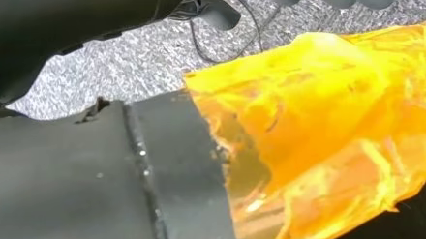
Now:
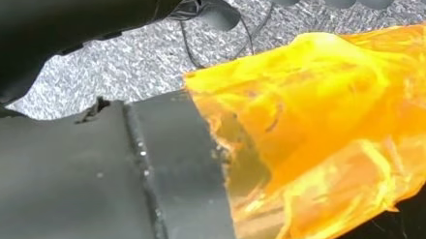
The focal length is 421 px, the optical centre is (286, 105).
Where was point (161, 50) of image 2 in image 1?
[168, 42]
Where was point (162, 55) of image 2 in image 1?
[169, 47]
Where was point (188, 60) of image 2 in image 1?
[195, 52]
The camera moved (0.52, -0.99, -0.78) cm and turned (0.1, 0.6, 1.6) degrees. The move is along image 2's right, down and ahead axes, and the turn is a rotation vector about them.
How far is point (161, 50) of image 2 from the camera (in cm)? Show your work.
Match in image 1: (168, 42)
Lens distortion: small
With the camera's turn undone = (168, 42) rotated by (-0.1, -0.6, -1.6) degrees = (162, 46)
Shift in y = 46 - 50 = -4 px, too small to triangulate
Estimated depth ~ 99.6 cm
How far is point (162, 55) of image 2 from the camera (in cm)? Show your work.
Match in image 1: (169, 47)
Lens distortion: small
With the camera's turn undone = (169, 47) rotated by (-0.1, -0.6, -1.6) degrees = (163, 51)
Shift in y = 51 - 55 = -4 px, too small to triangulate
Estimated depth ~ 99.6 cm
